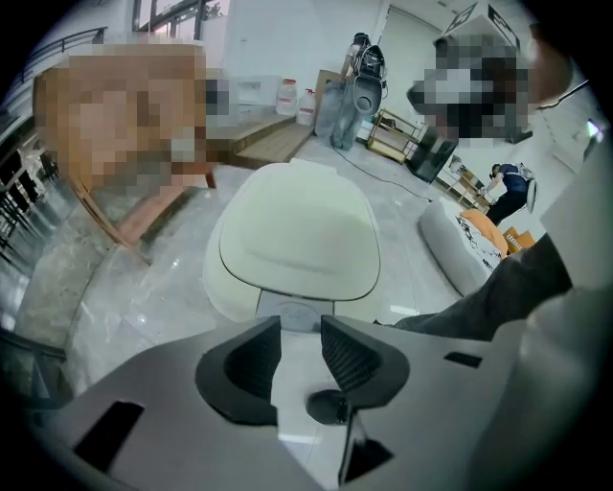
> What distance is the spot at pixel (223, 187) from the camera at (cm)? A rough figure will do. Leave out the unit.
79
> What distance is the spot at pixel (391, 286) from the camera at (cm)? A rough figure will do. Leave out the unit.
60
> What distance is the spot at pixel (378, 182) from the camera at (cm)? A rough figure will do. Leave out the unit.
123
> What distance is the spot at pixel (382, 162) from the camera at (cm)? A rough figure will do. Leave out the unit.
170
